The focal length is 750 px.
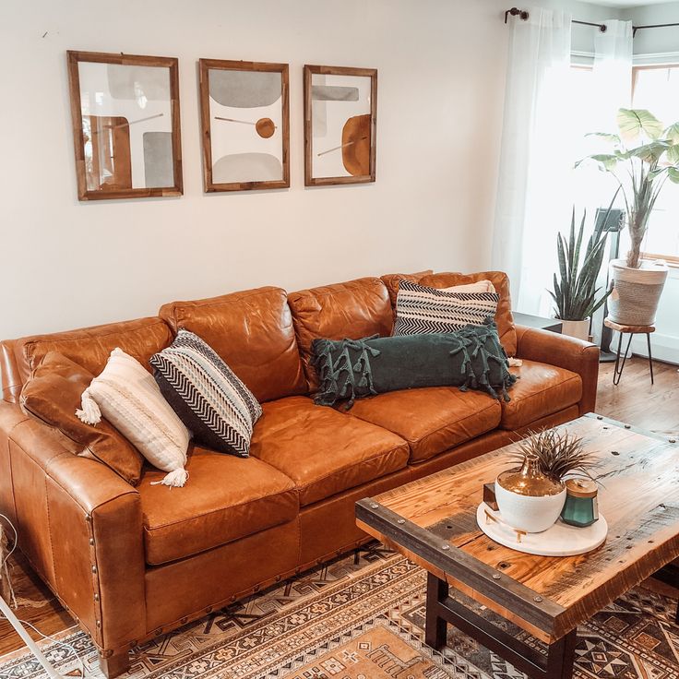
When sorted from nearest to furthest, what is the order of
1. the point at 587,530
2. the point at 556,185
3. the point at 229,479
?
1. the point at 587,530
2. the point at 229,479
3. the point at 556,185

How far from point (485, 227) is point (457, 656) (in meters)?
3.04

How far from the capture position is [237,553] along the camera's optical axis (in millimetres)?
2502

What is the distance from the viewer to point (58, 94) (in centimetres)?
296

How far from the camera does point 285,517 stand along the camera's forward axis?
8.53ft

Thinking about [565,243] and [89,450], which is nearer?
[89,450]

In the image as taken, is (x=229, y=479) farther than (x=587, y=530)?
Yes

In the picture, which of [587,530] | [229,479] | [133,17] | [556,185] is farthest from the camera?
[556,185]

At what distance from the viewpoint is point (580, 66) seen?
5.20m

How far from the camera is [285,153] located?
3.67 m

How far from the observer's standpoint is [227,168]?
350cm

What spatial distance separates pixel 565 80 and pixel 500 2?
68cm

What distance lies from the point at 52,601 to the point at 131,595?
56 centimetres

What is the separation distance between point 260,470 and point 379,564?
64 cm

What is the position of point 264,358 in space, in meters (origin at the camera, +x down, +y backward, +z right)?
(0.08, -3.24, -0.32)

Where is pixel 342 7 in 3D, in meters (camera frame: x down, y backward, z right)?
(-1.66, -3.77, 0.02)

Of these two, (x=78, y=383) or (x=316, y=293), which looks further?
(x=316, y=293)

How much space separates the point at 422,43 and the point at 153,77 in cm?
167

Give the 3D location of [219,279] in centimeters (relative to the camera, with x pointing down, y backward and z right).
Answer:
(-29, -361, -58)

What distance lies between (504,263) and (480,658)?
297cm

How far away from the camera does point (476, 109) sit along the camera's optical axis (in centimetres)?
455

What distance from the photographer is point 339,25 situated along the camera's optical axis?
377 cm

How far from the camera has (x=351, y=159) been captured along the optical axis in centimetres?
397
